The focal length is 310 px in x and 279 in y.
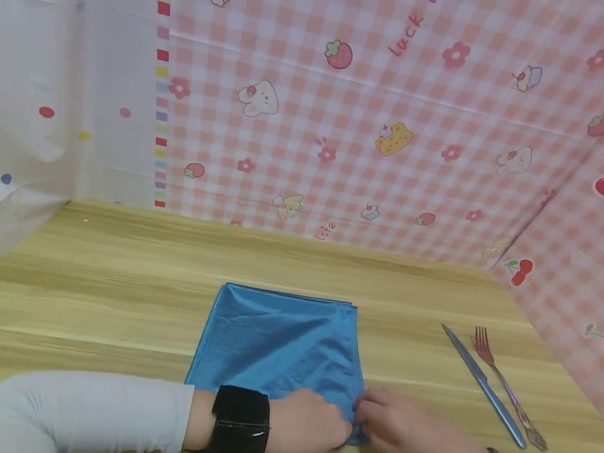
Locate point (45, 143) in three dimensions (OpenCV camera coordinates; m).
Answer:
(-0.425, -0.153, 0.501)

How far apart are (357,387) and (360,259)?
0.320 metres

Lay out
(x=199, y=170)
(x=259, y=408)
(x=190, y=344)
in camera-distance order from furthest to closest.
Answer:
(x=199, y=170), (x=190, y=344), (x=259, y=408)

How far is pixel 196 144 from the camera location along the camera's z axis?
1.947 ft

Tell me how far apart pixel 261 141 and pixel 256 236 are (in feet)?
0.753

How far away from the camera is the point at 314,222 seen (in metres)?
0.722

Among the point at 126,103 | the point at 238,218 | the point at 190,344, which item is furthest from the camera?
the point at 238,218

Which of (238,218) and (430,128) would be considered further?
(238,218)

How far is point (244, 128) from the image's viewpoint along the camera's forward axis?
577 millimetres

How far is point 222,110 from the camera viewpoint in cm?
55.5

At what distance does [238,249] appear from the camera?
2.102 ft

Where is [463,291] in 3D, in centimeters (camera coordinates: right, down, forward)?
(36.0, 16.1, 72.1)

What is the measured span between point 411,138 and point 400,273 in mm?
321

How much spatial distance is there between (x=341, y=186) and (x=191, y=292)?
0.370 meters

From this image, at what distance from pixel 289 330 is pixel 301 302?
6.4 centimetres

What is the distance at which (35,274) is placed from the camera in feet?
1.565

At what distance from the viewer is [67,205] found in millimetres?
631

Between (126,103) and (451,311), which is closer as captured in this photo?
(126,103)

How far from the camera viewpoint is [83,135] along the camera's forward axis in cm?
56.8

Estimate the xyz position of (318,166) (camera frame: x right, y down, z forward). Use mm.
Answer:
(32, -132, 624)

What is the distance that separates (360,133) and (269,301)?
0.375 m

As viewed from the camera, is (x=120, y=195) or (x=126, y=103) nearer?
(x=126, y=103)

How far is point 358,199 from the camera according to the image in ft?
2.233
